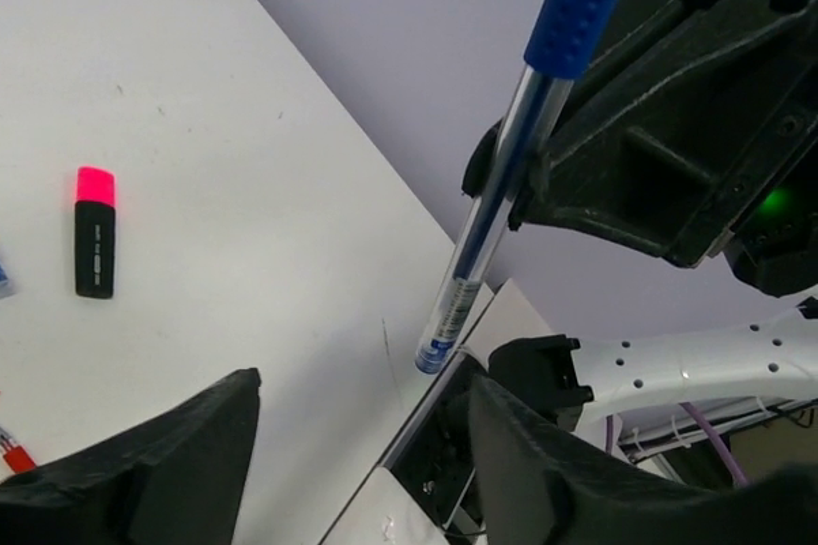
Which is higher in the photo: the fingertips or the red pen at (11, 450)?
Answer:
the fingertips
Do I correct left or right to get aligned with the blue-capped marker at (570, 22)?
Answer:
right
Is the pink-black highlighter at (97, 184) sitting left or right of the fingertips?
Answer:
left
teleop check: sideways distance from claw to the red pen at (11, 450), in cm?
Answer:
left 20.4 centimeters
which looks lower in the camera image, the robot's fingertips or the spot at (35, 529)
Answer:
the spot at (35, 529)
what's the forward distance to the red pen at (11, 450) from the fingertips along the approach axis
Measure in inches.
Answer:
about 2.0 inches
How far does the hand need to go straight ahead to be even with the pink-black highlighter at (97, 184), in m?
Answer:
about 0.249 meters
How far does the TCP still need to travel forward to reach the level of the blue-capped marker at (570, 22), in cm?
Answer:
about 0.8 centimeters
